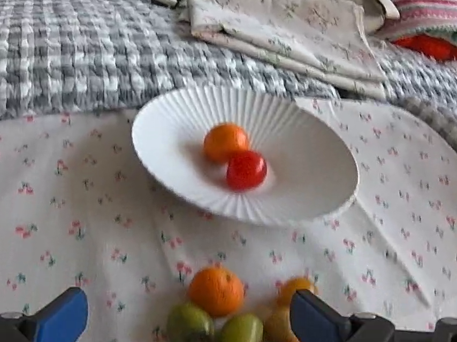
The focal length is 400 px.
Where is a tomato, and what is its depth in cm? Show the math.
Location: (246, 168)
Edges: (227, 170), (266, 170)
Size in pixels = 266 - 227 = 39 px
Actual size ≈ 3.6 cm
Depth = focal length · actual size / size in pixels = 400 · 3.6 / 39 = 36.9 cm
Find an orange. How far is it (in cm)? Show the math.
Location: (216, 289)
Edges: (194, 274), (240, 307)
Size in pixels = √((240 - 194)² + (307 - 274)²) = 57 px
Actual size ≈ 3.7 cm
Depth = focal length · actual size / size in pixels = 400 · 3.7 / 57 = 26.0 cm
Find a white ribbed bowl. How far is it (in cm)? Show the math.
Location: (311, 178)
Edges: (132, 126), (357, 184)
Size in pixels = √((357 - 132)² + (184 - 126)²) = 232 px
Actual size ≈ 21.2 cm
Depth = focal length · actual size / size in pixels = 400 · 21.2 / 232 = 36.6 cm
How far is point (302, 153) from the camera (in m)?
0.399
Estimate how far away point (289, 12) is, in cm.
61.6
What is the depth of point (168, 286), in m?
0.282
